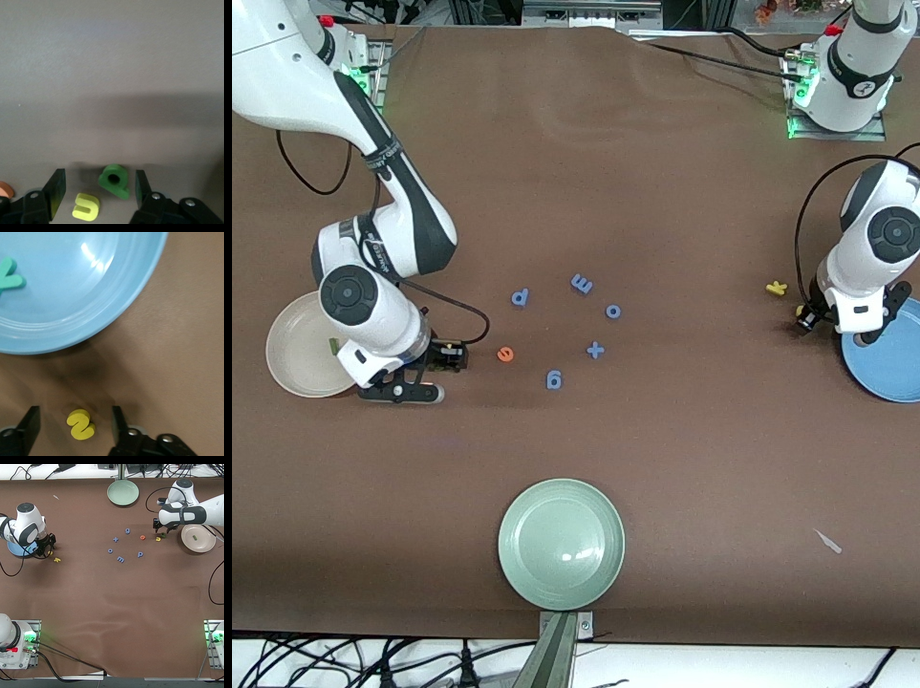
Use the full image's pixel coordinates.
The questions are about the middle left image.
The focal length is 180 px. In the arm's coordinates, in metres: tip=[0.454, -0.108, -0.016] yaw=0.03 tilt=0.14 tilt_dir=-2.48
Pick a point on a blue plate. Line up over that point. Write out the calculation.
Blue plate: at (76, 332)
Where the gripper would land: (75, 414)
Gap right in the picture ≈ 0.007 m
Gap up in the picture ≈ 0.077 m
Picture right, in the arm's axes = (cos(yaw), sin(yaw)) = (cos(0.03), sin(0.03)) = (1.000, 0.030)
Picture up, in the arm's axes = (-sin(yaw), cos(yaw)) = (-0.030, 1.000)
Move = gap right · picture right + gap up · picture up = 0.007 · (1.000, 0.030) + 0.077 · (-0.030, 1.000) = (0.005, 0.077) m
Target = tip + move = (0.454, -0.108) + (0.005, 0.077) = (0.459, -0.031) m
Distance to move = √(0.005² + 0.077²) = 0.077 m
Lined up already (within 0.02 m)? 0.077 ≥ 0.02, so no
